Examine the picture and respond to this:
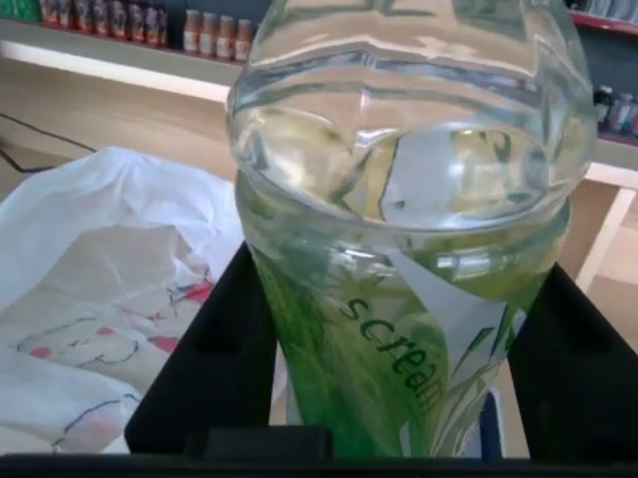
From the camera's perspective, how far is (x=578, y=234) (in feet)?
1.58

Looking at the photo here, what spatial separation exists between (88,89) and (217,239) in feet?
1.09

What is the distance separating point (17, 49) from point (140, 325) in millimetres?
357

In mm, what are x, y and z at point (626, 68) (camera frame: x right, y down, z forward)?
(1233, -687, 1654)

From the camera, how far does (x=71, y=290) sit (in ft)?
1.38

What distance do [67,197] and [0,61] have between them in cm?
37.3

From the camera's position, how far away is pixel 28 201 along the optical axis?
375mm

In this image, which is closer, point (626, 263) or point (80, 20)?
point (626, 263)

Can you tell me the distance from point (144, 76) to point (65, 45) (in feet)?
0.41

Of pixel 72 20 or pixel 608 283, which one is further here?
pixel 72 20

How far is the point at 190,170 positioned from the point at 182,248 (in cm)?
8.3

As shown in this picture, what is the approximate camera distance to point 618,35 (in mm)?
1609

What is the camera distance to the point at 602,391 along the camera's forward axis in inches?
2.72

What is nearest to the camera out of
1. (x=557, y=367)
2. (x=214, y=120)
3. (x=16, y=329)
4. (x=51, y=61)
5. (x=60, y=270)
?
(x=557, y=367)

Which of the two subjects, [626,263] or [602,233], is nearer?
[602,233]

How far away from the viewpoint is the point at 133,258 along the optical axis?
0.47 metres

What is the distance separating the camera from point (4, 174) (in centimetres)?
61.4

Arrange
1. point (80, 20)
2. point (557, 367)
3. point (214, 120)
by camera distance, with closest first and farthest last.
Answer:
point (557, 367) → point (214, 120) → point (80, 20)

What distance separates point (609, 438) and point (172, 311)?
39.9cm

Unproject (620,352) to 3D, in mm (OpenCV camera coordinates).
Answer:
(56, 21, 76)

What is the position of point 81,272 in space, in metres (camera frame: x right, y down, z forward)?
(-0.225, 0.032, 0.437)

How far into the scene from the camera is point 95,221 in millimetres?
461

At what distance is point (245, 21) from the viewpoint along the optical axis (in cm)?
177.2
